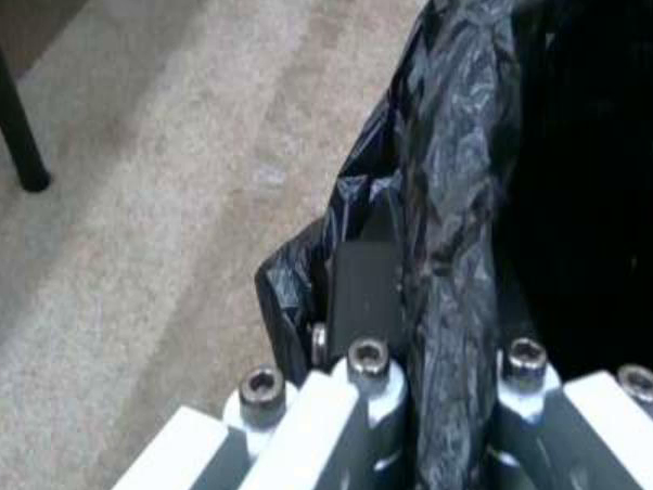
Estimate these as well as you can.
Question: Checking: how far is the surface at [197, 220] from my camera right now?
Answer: about 21.4 in

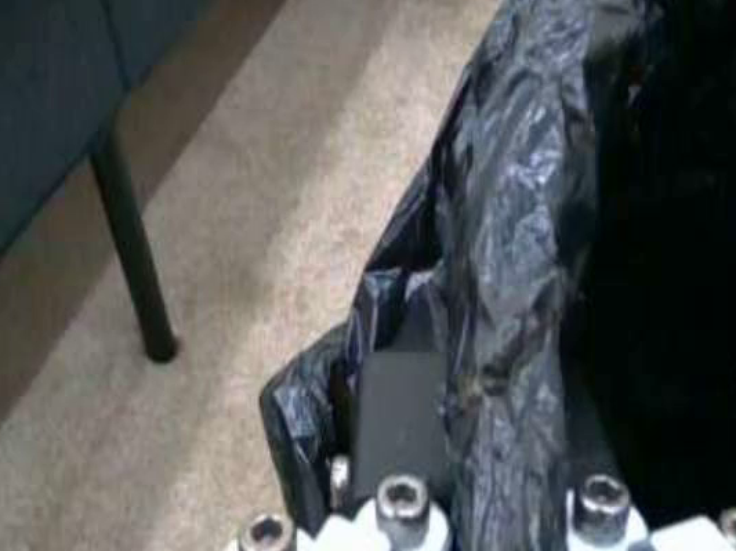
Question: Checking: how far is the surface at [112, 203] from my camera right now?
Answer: about 20.2 in

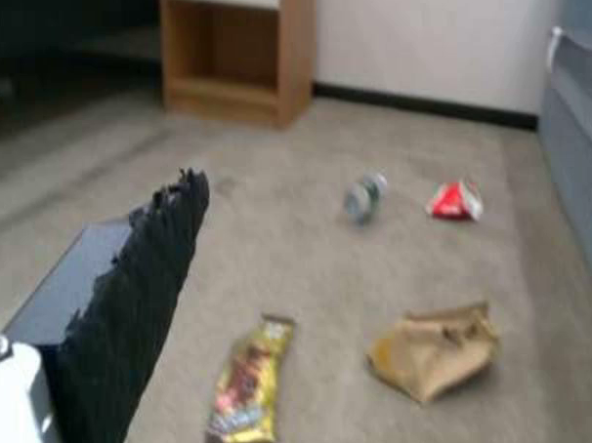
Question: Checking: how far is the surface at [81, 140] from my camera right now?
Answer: about 53.0 in

